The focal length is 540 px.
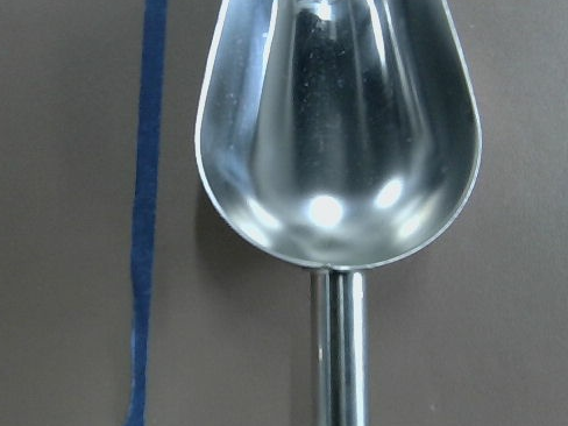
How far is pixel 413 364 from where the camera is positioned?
0.735 ft

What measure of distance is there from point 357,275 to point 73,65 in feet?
0.496

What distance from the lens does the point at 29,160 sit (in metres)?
0.229

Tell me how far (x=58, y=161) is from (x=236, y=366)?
116mm

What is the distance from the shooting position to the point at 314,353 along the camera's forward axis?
0.222 meters

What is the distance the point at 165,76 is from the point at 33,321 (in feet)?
0.390

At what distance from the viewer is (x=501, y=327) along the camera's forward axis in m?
0.225

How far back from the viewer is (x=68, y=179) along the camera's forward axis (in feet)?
0.751

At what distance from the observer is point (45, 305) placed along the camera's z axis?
0.742ft

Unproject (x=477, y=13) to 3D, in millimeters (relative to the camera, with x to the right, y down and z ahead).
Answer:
(83, -86, 232)

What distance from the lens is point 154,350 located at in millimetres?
225

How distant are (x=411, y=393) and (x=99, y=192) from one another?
15.5 cm

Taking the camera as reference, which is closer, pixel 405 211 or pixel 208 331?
pixel 405 211

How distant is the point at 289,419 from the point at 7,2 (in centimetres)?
21.7

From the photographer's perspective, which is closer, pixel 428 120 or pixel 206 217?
pixel 428 120

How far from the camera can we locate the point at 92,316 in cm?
22.6

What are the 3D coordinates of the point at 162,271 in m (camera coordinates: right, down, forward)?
(-0.051, 0.025, 0.226)

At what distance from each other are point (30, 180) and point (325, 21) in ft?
0.468

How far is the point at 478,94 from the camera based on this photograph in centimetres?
23.1

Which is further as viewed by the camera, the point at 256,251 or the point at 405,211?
the point at 256,251

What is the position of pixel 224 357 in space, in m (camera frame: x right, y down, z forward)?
(-0.025, 0.060, 0.224)
